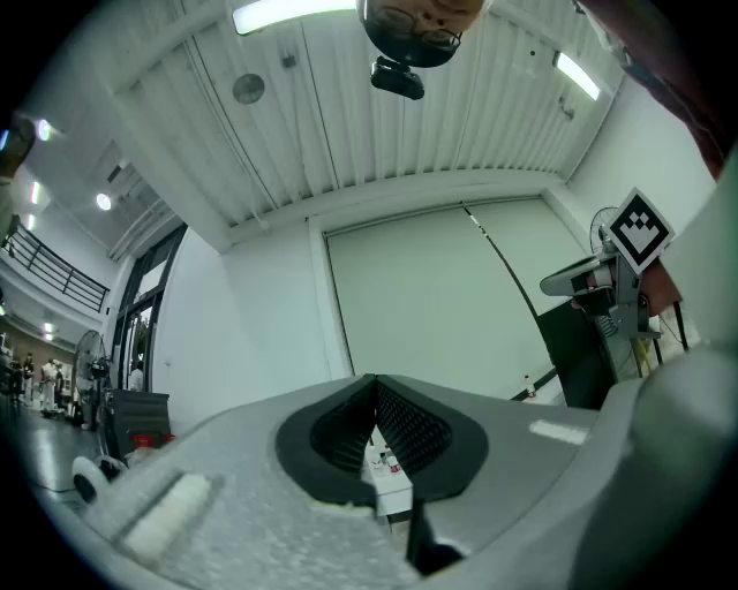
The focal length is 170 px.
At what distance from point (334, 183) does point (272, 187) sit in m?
0.65

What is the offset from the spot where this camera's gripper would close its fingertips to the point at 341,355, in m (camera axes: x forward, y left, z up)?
(1.065, 0.219, -0.376)

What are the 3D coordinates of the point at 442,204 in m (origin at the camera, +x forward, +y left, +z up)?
(1.891, -0.847, 1.089)

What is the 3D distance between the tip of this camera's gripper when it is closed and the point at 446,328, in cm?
139.9

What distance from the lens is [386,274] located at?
5.213ft

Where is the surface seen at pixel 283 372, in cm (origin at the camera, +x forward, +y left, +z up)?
(112.4, 64.5, -57.1)

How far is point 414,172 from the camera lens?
1.76 metres

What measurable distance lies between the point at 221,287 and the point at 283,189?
1.20 m

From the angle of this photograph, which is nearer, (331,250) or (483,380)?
(483,380)

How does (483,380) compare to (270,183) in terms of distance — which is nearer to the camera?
(483,380)

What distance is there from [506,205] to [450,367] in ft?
7.47

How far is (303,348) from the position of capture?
3.903ft

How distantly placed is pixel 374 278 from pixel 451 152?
1.74 meters

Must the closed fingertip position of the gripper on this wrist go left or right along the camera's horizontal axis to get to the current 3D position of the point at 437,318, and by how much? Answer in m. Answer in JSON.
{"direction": "right", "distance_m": 0.536}

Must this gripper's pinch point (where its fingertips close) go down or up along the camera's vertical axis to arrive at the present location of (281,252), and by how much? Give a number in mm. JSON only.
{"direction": "up", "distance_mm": 460}

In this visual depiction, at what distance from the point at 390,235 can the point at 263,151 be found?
1464 millimetres

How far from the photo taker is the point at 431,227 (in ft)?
5.86

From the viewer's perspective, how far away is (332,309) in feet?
4.37

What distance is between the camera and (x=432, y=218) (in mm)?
1844

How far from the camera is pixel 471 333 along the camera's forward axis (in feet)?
4.32

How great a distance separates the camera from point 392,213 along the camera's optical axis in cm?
186.7

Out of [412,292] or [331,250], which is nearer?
[412,292]

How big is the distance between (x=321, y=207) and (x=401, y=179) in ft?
3.13

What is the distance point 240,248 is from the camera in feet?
5.45

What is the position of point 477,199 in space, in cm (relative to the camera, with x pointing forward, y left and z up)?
(191.8, -138.7, 124.2)

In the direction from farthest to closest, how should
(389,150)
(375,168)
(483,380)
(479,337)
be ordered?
(375,168) > (389,150) > (479,337) > (483,380)

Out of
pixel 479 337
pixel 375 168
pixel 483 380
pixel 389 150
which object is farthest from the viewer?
pixel 375 168
